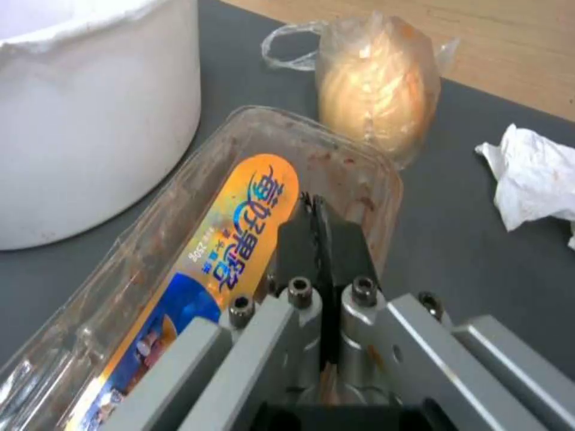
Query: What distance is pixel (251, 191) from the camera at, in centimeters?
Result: 14.6 cm.
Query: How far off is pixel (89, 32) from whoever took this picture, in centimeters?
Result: 12.3 cm.
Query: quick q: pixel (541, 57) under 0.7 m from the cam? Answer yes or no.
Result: Yes.
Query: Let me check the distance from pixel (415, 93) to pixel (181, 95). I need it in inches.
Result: 6.3 in.
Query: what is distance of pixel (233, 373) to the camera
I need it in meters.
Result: 0.064 m.
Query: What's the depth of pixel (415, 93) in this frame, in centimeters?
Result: 20.2 cm.
